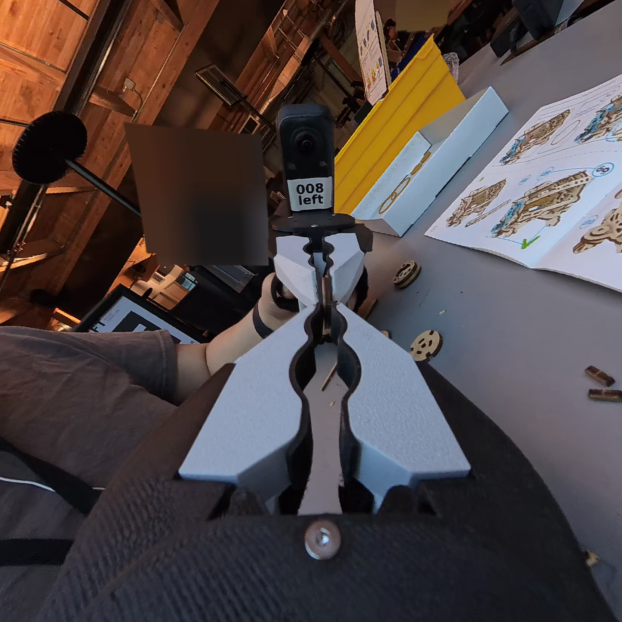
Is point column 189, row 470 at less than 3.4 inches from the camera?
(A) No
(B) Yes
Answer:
B
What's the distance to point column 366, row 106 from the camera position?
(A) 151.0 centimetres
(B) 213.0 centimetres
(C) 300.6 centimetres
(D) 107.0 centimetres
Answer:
D
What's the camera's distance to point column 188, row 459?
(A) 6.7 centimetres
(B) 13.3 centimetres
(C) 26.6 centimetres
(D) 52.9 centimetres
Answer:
A
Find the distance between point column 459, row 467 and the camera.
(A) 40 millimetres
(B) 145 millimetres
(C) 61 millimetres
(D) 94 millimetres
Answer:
C
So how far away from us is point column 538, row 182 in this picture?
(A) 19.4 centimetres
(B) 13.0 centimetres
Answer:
A
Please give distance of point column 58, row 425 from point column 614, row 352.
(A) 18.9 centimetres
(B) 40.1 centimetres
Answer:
B
